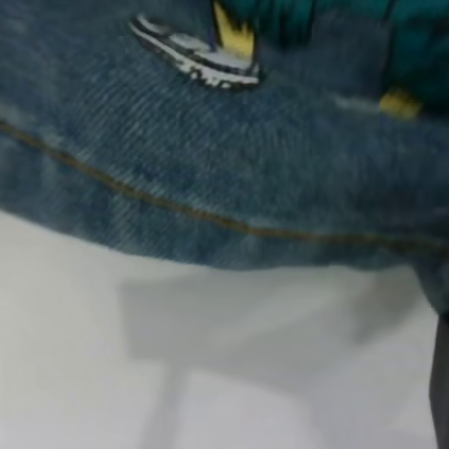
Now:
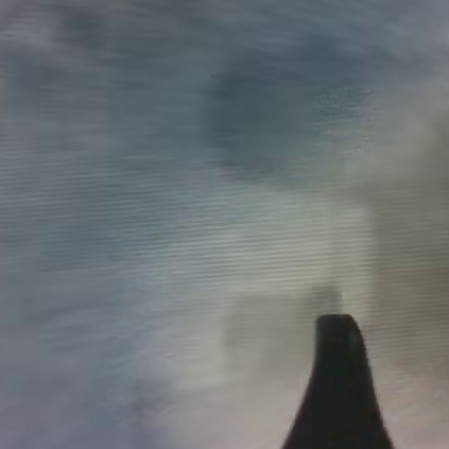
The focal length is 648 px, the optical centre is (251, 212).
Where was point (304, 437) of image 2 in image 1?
on the gripper
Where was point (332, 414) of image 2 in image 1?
on the gripper
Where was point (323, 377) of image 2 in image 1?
on the gripper
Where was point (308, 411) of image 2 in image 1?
on the gripper
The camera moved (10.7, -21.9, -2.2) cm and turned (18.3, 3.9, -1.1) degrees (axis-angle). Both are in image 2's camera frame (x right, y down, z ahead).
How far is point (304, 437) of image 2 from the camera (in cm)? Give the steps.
Match in image 1: it moves with the camera, so can't triangulate
Depth by eye ≈ 8.6 cm
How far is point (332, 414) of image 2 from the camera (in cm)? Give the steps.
Match in image 1: it moves with the camera, so can't triangulate
Depth by eye ≈ 9.1 cm
